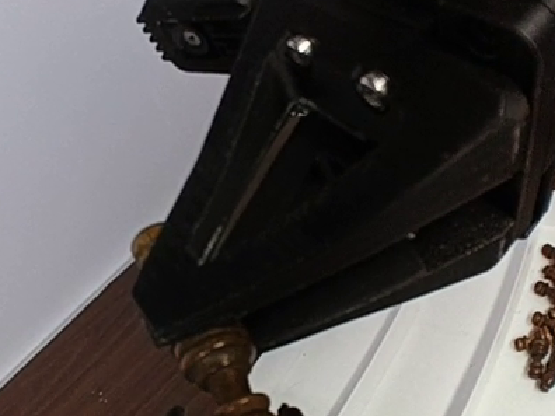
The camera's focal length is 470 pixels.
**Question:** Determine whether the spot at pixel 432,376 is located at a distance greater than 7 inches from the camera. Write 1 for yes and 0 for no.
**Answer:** 1

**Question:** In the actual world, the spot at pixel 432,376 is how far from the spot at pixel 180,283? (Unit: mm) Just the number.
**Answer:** 304

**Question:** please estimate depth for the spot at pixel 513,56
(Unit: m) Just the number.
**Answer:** 0.068

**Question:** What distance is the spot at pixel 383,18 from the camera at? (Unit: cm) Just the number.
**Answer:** 8.7

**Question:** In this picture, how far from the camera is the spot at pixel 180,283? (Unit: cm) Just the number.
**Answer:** 9.3

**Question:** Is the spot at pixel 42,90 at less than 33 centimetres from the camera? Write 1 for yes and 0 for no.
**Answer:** 0

